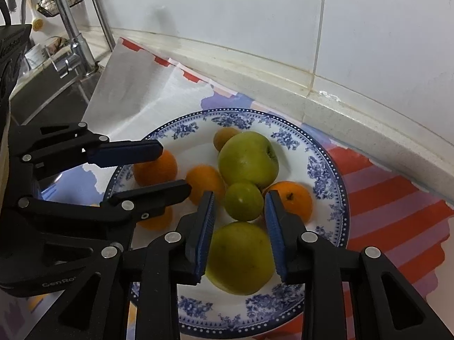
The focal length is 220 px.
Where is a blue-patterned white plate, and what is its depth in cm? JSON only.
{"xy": [328, 178], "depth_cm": 17.6}
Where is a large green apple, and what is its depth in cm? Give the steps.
Pixel: (248, 160)
Edge pixels: (218, 155), (278, 163)
Size in the image = √((278 - 218)² + (163 - 155)²) = 61 px
Physical size ≈ 4.7 cm
Distance = focal length · physical size / size in the image = 220 · 4.7 / 61 = 17.0 cm
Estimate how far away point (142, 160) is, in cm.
15.7
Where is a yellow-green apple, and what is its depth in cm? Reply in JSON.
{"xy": [240, 257], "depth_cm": 11.0}
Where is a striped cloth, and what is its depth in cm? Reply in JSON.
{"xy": [405, 212], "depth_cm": 15.1}
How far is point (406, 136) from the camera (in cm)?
15.9
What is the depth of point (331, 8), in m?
0.138
